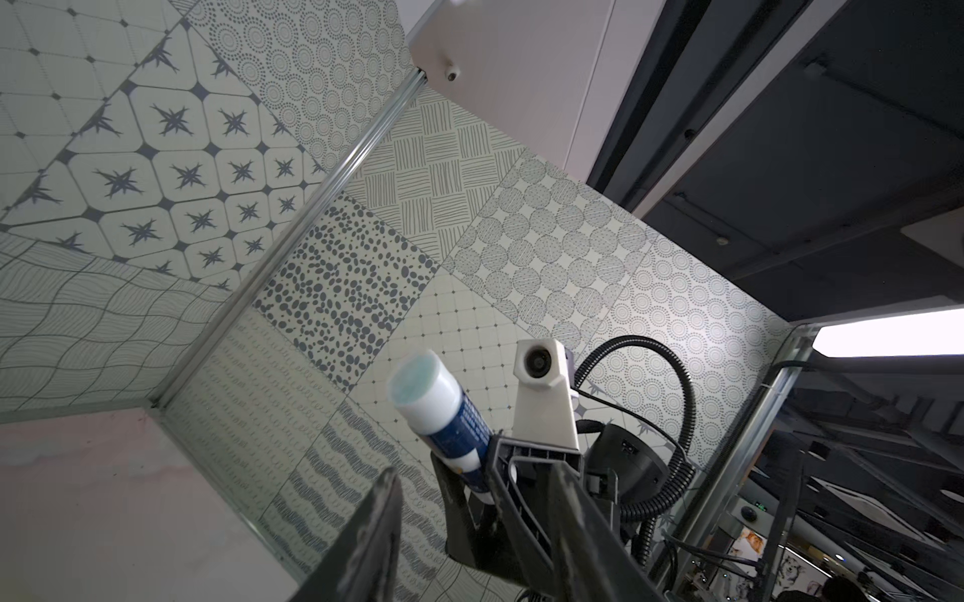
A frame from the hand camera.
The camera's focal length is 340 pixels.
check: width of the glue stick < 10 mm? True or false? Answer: false
